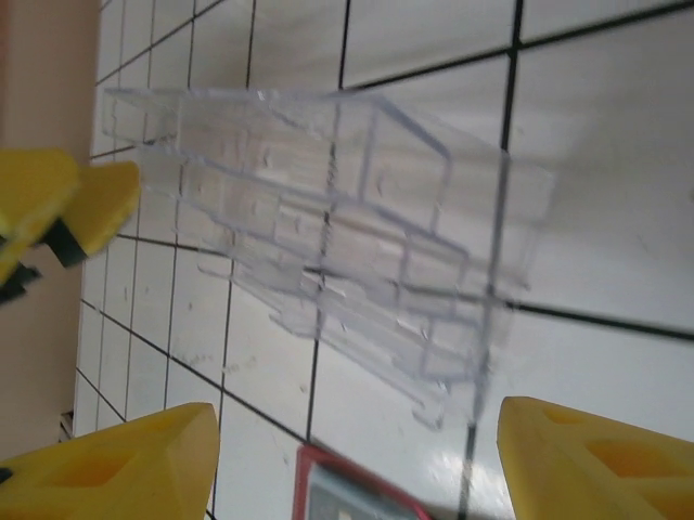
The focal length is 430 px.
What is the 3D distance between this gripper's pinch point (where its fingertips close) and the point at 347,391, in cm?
13.6

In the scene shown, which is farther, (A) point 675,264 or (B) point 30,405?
(B) point 30,405

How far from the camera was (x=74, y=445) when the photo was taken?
0.232 ft

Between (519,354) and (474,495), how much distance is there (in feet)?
0.20

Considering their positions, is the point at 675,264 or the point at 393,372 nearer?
the point at 675,264

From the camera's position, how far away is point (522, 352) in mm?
161

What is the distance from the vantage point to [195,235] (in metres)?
0.35

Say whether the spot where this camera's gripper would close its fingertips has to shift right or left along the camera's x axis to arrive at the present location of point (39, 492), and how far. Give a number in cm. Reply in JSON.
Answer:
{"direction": "left", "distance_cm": 4.5}

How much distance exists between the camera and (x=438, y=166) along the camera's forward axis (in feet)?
0.62

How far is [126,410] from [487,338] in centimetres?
43.4

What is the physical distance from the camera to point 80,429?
1.931ft

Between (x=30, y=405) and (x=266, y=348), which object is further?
(x=30, y=405)

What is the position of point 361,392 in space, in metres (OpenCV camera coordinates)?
(0.008, 0.065, 0.218)

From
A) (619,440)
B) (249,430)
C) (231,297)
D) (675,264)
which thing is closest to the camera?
(619,440)

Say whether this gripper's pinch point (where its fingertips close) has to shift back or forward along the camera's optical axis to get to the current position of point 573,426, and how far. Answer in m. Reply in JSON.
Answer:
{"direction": "back", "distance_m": 0.019}

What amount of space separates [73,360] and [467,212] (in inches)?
27.63

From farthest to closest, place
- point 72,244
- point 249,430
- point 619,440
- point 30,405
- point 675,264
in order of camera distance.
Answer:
1. point 30,405
2. point 249,430
3. point 72,244
4. point 675,264
5. point 619,440

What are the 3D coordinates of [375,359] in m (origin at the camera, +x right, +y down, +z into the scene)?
(0.014, 0.047, 0.212)

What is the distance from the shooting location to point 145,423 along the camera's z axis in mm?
80

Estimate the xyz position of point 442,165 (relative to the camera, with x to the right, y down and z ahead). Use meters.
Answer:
(0.042, -0.044, 0.188)

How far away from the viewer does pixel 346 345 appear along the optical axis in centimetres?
22.7

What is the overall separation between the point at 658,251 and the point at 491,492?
4.25 inches

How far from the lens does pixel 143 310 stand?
1.416 ft

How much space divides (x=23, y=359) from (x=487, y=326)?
0.70m

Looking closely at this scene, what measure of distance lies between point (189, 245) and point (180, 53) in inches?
7.03

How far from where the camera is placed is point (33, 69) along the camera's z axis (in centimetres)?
59.1

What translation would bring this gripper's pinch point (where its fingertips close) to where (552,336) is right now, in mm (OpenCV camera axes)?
(72, -9, 60)
